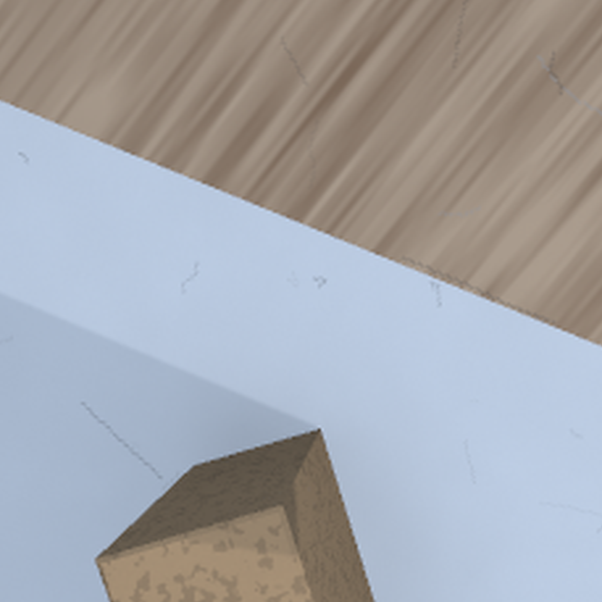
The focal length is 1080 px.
**Question:** how far between the point at <38, 243> and the point at <369, 542>
A. 2.2 inches
B. 4.0 inches
**Answer:** B.

**Question:** How far apart, point to point, are the point at <243, 6> and the point at <193, 98>?
A. 0.9 inches
B. 0.2 inches
C. 0.4 inches
**Answer:** A.

**Question:** What depth does the camera see the point at <109, 395> at?
A. 17.0 inches
B. 10.0 inches
C. 5.9 inches
**Answer:** B.

